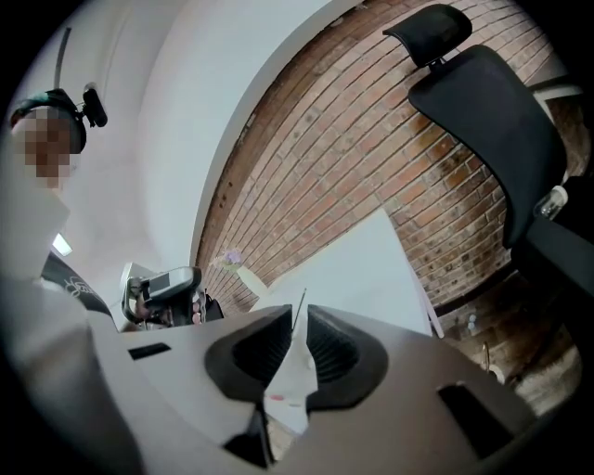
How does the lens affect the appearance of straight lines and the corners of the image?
The wide-angle lens bends straight lines and leaves the corners dark.
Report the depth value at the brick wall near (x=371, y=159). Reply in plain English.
Maybe 443 mm.
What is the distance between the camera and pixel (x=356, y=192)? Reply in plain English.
Depth: 519 mm.
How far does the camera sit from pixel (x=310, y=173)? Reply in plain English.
Close to 561 mm.
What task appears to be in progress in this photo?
A gripper appears to be holding a white, pointed object near a white table.
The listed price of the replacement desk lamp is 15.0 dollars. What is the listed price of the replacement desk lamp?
The listed price of the replacement desk lamp is 15.0 dollars.
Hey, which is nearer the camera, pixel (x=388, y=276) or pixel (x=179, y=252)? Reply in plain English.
Pixel (x=388, y=276) is in front.
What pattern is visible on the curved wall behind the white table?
Rows of reddish bricks
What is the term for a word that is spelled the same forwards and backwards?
A palindrome
